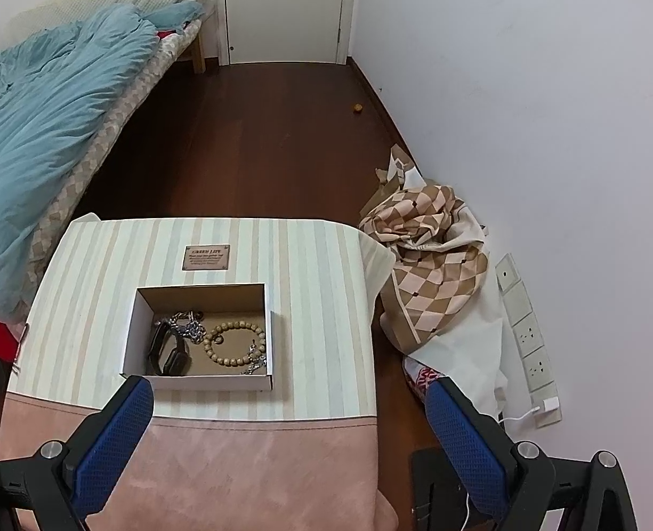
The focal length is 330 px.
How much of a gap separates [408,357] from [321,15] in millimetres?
2267

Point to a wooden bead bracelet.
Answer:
[235, 344]

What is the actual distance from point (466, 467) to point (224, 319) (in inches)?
16.29

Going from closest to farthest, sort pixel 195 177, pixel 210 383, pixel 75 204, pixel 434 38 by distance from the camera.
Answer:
1. pixel 210 383
2. pixel 75 204
3. pixel 434 38
4. pixel 195 177

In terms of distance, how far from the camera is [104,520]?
25.0cm

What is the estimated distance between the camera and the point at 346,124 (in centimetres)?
163.7

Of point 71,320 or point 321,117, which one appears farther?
point 321,117

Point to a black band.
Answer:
[169,350]

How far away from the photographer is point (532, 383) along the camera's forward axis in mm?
654

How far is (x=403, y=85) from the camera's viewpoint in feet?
4.445

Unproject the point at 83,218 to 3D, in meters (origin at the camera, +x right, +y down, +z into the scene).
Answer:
(-0.543, -0.117, 0.592)

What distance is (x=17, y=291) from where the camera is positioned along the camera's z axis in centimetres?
40.5

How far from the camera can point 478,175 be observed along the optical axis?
0.901 metres

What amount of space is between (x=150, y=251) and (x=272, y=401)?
1.066 feet

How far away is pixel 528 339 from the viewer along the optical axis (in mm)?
690

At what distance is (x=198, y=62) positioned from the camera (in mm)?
1895

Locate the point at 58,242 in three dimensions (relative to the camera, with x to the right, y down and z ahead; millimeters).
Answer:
(-614, -64, 574)

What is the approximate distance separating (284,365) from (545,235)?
2.107 ft

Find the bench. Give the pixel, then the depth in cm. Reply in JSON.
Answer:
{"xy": [323, 296], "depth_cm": 49.0}

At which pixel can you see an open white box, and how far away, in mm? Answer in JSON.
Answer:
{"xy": [198, 334], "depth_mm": 423}

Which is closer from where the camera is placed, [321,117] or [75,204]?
[75,204]
